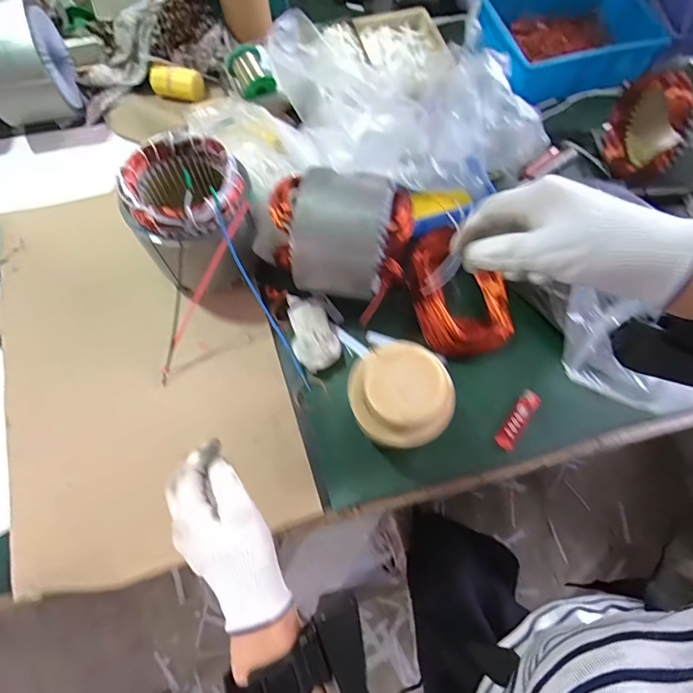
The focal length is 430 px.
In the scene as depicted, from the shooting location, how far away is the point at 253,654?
0.288 meters

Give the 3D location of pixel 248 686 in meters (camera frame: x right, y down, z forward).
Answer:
(-0.063, 0.224, 0.281)

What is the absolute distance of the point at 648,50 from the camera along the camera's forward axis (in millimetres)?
786

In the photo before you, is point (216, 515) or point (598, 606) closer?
point (216, 515)

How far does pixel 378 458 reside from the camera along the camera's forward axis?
1.817ft

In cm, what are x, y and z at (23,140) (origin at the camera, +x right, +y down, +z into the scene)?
(-56.3, -35.9, 80.3)

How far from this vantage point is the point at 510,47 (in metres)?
0.746

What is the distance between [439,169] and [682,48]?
654 millimetres

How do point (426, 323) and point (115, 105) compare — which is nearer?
point (426, 323)

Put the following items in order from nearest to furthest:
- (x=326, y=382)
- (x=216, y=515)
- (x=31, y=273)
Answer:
(x=216, y=515), (x=326, y=382), (x=31, y=273)

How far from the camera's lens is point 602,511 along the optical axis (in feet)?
4.411

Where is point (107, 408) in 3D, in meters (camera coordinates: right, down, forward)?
(-0.311, 0.083, 0.582)

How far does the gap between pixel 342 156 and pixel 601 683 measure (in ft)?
1.789

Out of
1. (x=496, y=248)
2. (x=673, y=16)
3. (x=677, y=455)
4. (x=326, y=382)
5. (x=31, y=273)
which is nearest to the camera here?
(x=496, y=248)

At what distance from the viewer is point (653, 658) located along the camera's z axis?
210mm

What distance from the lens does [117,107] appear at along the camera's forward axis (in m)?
0.804

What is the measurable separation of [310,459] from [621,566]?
1254 mm

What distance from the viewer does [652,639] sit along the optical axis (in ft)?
0.724

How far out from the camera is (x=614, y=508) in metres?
1.375

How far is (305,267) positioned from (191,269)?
143 millimetres

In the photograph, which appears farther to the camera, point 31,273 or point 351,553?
point 351,553

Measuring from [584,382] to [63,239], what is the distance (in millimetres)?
799

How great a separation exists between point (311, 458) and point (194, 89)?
2.275ft
